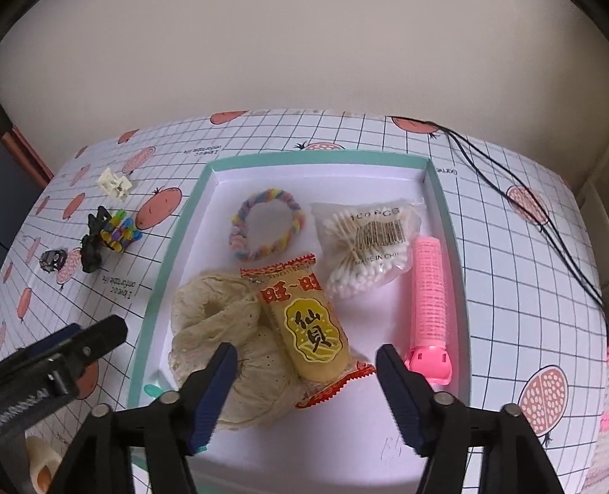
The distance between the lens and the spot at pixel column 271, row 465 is 12.4 cm.
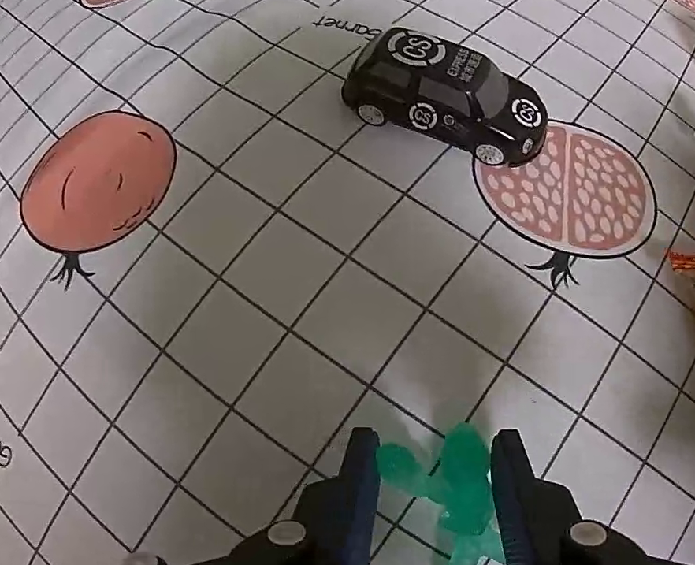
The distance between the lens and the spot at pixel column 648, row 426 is 12.9 cm.
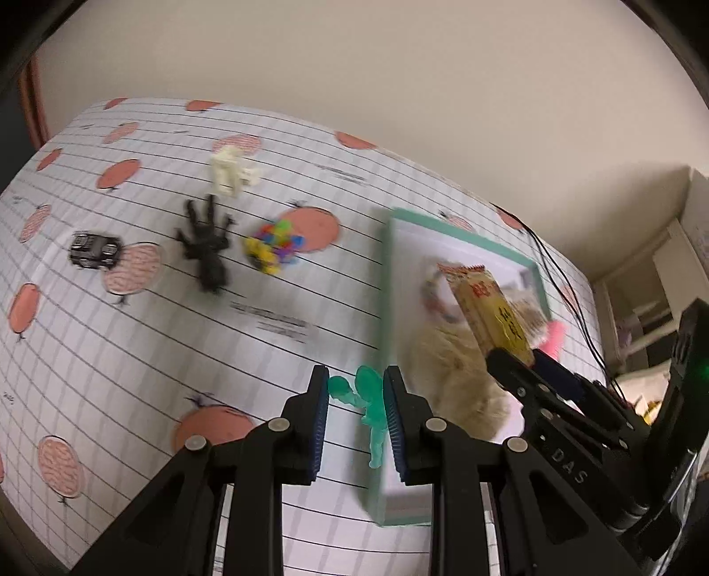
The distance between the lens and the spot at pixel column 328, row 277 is 24.9 cm.
